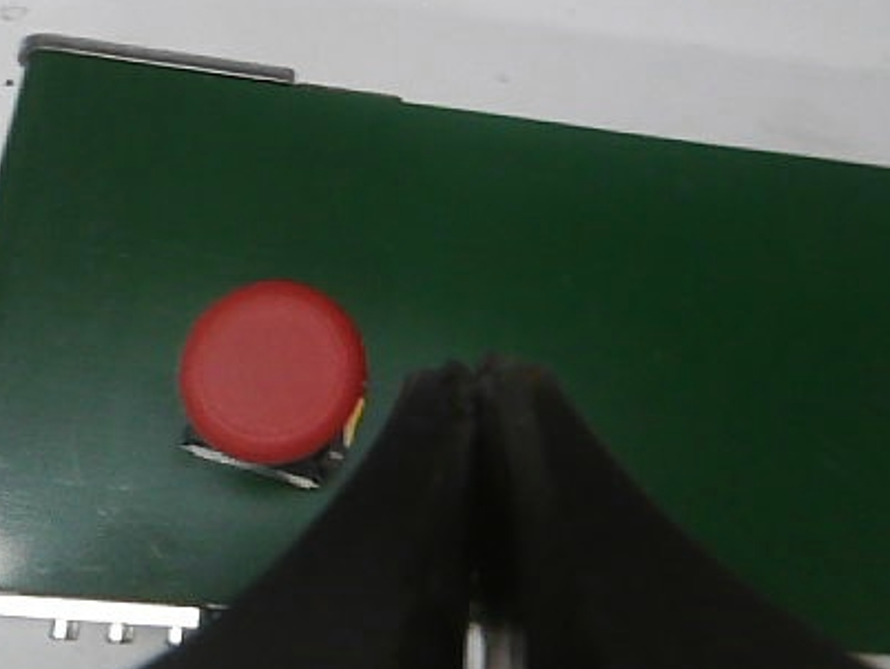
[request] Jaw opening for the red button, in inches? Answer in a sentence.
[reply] The physical width of the red button comes out to 1.7 inches.
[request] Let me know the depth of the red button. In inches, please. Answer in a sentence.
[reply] The red button appears at a camera distance of 9.9 inches.
